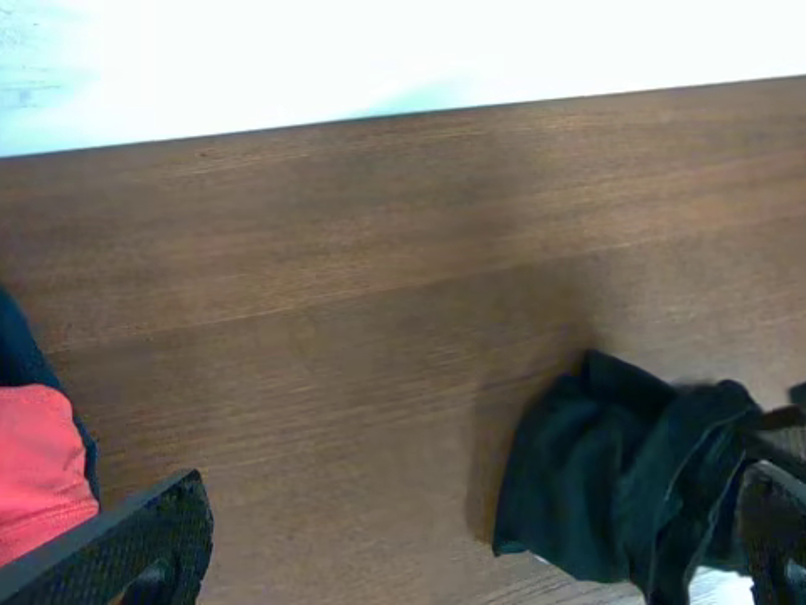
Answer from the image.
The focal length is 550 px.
In the pointing direction, the distance still to close between the jaws and the black garment at (617, 506) is 21.5cm.
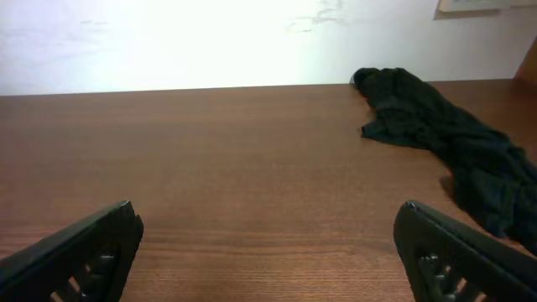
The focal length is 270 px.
In the pointing direction, the distance still to close between the jaws and the black garment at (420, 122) is 34.7cm.
